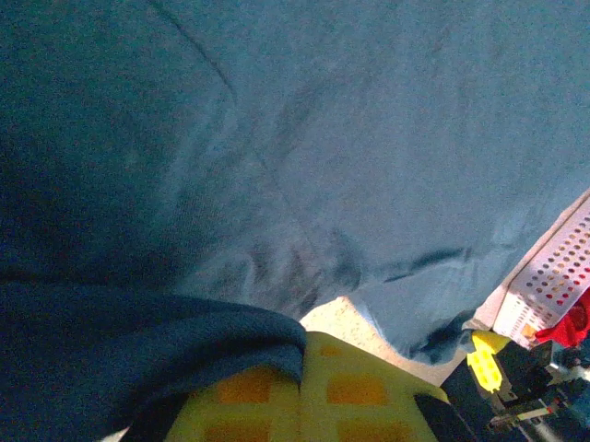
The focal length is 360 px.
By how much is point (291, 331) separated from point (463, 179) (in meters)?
0.17

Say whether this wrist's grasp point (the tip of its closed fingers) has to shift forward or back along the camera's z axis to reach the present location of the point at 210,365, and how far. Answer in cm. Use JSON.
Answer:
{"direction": "back", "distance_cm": 2.0}

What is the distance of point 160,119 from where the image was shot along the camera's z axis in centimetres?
9.1

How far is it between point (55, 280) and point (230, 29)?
83 millimetres

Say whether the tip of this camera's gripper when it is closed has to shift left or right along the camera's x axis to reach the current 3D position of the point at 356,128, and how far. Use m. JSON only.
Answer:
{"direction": "right", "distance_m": 0.021}

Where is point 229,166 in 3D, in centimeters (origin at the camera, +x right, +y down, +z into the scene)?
(-2.0, -1.7, 10.9)

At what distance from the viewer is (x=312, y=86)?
11.6 centimetres

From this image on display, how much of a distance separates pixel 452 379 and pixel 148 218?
2.744ft

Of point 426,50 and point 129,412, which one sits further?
point 426,50

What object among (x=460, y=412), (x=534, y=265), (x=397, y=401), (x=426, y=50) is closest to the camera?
(x=397, y=401)

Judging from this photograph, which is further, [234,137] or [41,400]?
[234,137]

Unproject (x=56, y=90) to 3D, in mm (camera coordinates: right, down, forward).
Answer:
(-51, -28, 76)

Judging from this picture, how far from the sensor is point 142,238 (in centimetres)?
10.9

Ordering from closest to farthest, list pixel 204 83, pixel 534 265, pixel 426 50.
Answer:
pixel 204 83, pixel 426 50, pixel 534 265

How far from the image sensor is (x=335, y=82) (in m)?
0.12

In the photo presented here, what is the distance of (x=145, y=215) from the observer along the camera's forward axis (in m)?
0.10

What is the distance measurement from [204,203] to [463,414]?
830 mm

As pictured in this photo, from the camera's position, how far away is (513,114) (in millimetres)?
221

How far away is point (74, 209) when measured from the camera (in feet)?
0.31

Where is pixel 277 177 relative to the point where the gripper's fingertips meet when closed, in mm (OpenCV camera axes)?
(-7, -49, 28)

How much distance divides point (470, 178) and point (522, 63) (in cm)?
6.8

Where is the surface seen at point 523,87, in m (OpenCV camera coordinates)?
(0.138, -0.080, 0.214)

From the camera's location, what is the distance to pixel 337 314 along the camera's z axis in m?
0.22

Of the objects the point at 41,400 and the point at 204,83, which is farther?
the point at 204,83

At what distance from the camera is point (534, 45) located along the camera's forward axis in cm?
19.7

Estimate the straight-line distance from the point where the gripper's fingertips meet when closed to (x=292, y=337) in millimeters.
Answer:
12
